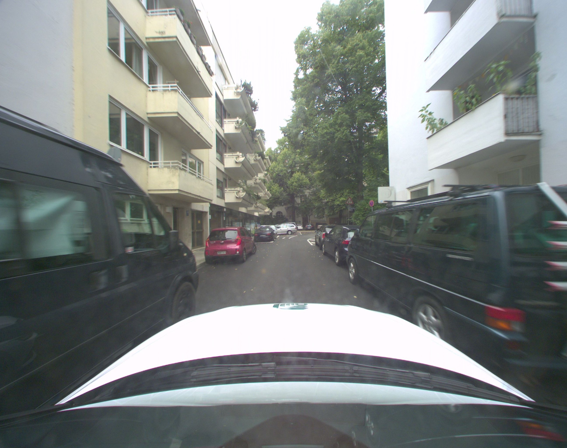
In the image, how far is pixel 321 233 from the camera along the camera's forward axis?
484 inches

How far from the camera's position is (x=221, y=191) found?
57.1 ft

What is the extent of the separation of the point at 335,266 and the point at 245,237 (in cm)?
369

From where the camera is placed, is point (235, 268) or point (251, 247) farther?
point (251, 247)

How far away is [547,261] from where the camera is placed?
1.64m

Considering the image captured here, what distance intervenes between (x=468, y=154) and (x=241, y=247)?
25.5 feet

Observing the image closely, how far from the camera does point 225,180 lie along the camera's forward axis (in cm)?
1804

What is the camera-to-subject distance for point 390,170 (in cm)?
1145

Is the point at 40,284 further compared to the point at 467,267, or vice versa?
the point at 467,267

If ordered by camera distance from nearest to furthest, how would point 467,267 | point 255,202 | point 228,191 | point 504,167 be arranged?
point 467,267
point 504,167
point 228,191
point 255,202

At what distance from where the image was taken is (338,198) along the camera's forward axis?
127 feet

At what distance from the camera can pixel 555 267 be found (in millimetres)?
1770

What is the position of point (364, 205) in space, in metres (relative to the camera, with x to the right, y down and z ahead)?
(5.77, -1.26, 15.86)

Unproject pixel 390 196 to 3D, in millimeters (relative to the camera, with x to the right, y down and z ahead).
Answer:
(5332, -1335, 10999)

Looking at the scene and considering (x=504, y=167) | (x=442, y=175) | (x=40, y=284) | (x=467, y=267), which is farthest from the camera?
(x=442, y=175)

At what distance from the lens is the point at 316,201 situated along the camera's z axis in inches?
1714

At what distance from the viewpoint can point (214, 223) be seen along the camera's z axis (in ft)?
50.7

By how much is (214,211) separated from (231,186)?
14.3 feet

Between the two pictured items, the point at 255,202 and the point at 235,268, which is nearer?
the point at 235,268

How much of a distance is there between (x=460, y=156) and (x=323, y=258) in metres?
5.78

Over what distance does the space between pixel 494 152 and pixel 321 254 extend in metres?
6.85

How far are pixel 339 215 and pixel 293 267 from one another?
3964 cm

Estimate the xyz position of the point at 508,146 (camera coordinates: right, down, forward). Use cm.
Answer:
(538, -184, 517)
